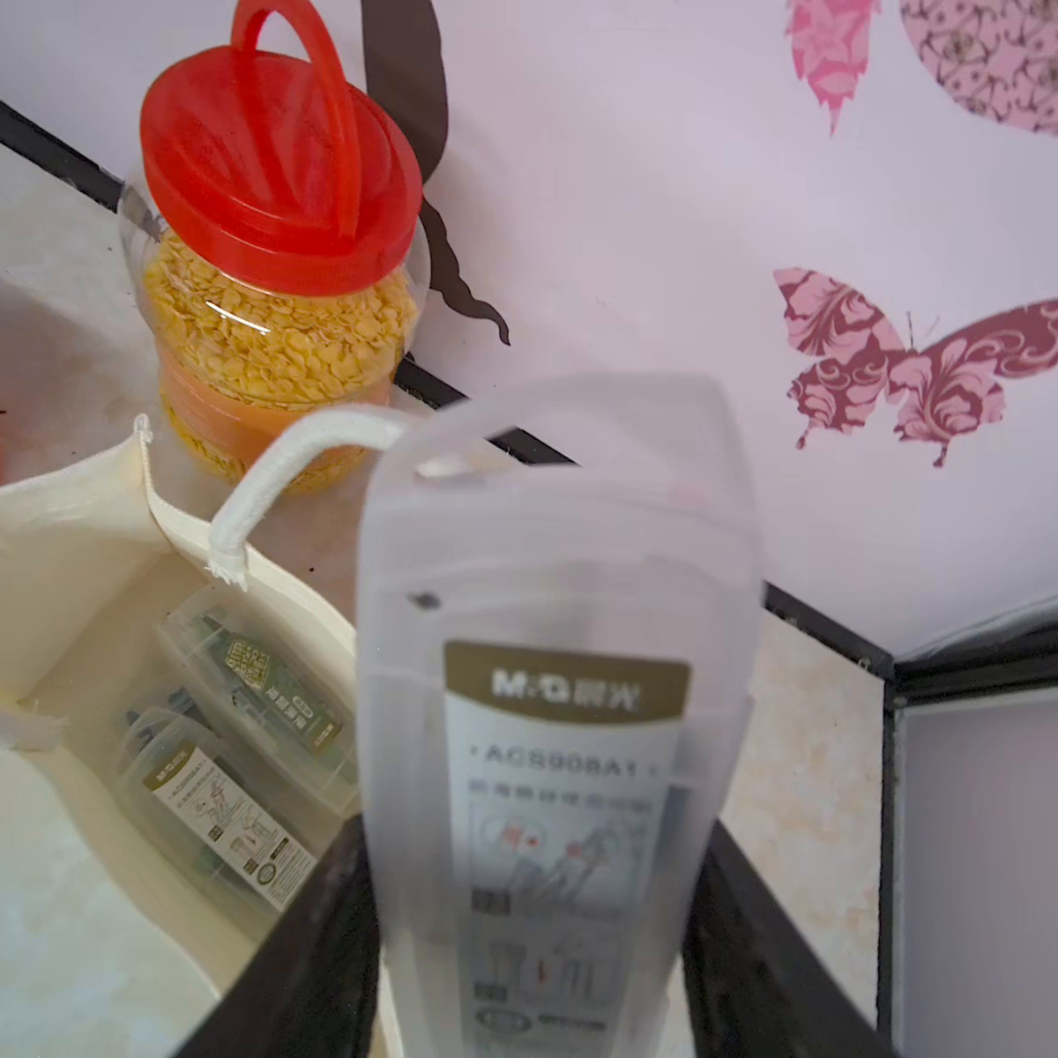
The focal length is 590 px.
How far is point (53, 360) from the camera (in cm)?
36.3
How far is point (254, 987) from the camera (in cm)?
6.3
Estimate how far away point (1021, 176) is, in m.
0.283
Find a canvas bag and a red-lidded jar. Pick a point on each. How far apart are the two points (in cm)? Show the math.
Canvas bag: at (27, 597), depth: about 24.0 cm
Red-lidded jar: at (268, 211), depth: about 22.3 cm
Gap across the image: about 17.3 cm
Depth gap = 24.0 - 22.3 = 1.7 cm
Straight-line distance = sqrt(gap across the image^2 + depth gap^2) = sqrt(17.3^2 + 1.7^2) = 17.4 cm
